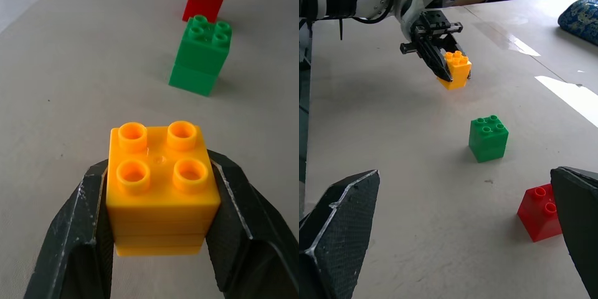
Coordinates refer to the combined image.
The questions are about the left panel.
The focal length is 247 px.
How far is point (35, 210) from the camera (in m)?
0.106
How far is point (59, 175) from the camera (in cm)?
11.8
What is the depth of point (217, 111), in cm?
15.7
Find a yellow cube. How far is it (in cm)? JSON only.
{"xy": [160, 186], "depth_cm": 7.0}
